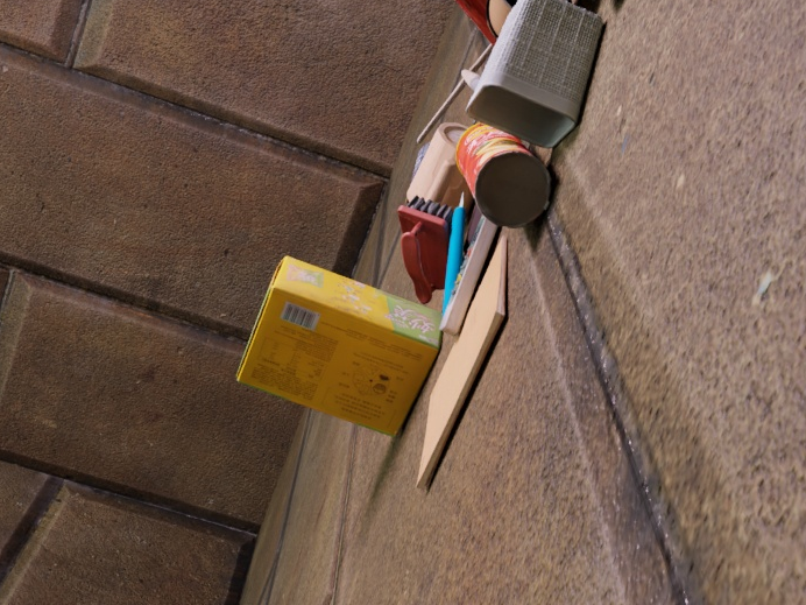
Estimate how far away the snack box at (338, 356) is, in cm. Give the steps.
Opposite edges: (257, 316), (425, 379)
True size parallel to the image plane ≈ 21.5 cm
Size in pixels = √((425 - 257)² + (379 - 316)²) = 179 px
Focal length ≈ 1070 px
Depth = focal length · true size / size in pixels = 1070 · 21.5 / 179 = 128.5 cm
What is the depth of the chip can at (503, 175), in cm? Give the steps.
Opposite edges: (499, 129), (499, 226)
True size parallel to the image plane ≈ 9.3 cm
Size in pixels = 226 - 129 = 97 px
Depth = focal length · true size / size in pixels = 1070 · 9.3 / 97 = 102.6 cm
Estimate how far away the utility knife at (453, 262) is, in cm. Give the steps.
Opposite edges: (460, 200), (447, 312)
True size parallel to the image plane ≈ 12.8 cm
Size in pixels = √((460 - 447)² + (312 - 200)²) = 113 px
Depth = focal length · true size / size in pixels = 1070 · 12.8 / 113 = 121.2 cm
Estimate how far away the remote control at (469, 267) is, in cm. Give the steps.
Opposite edges: (490, 221), (446, 334)
True size parallel to the image plane ≈ 12.9 cm
Size in pixels = √((490 - 446)² + (334 - 221)²) = 121 px
Depth = focal length · true size / size in pixels = 1070 · 12.9 / 121 = 114.1 cm
